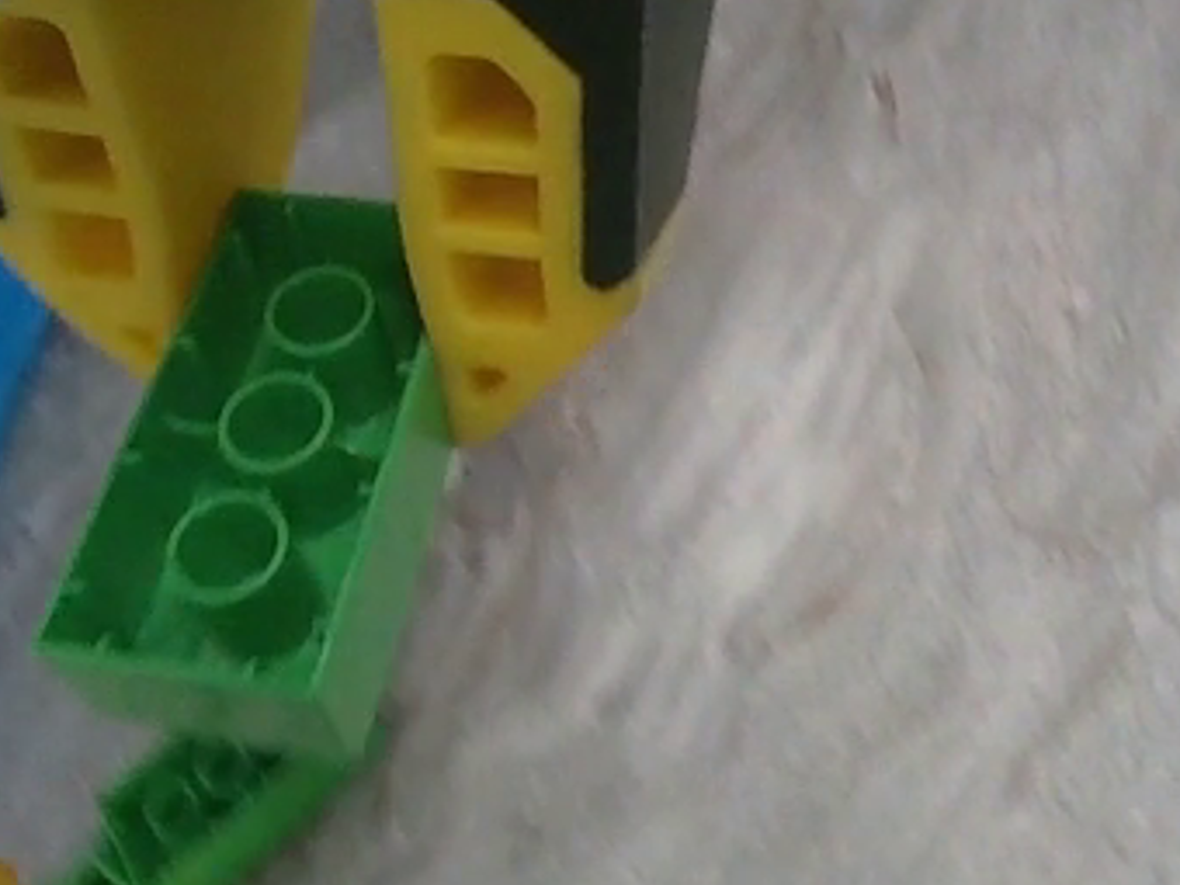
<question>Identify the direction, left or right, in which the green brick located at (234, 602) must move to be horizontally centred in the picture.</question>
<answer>right</answer>
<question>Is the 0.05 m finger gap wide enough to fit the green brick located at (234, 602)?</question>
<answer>yes</answer>
